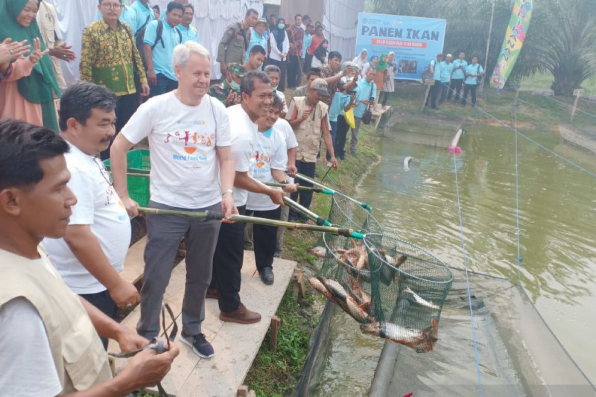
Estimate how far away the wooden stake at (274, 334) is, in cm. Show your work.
Edge pixels: (277, 315), (271, 348)
True size ≈ 27.0 cm
Size in pixels = sqrt((277 - 271)^2 + (348 - 315)^2) = 34 px
Focal length ≈ 490 px
Depth = focal length * true size / size in pixels = 490 * 27.0 / 34 = 389.1 cm
